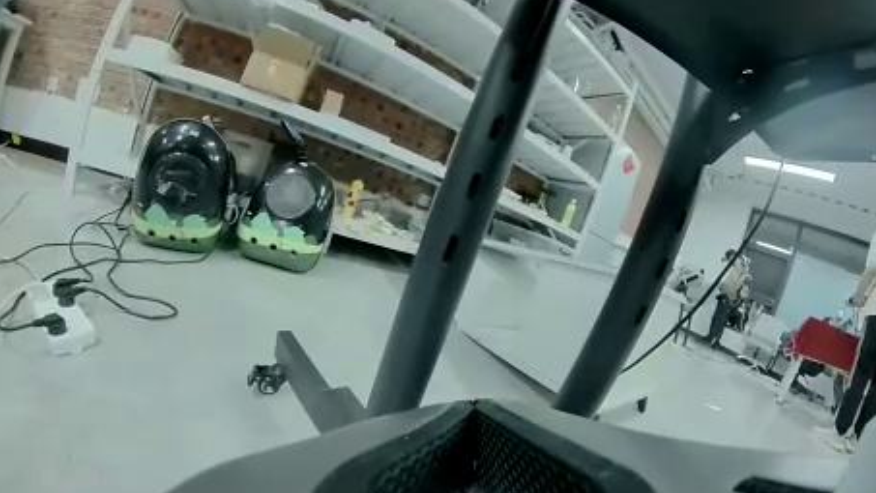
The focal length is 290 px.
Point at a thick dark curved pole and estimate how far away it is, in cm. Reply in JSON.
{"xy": [482, 157], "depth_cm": 21.4}
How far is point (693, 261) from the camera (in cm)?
410.7
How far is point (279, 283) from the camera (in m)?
0.877
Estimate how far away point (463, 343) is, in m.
0.998
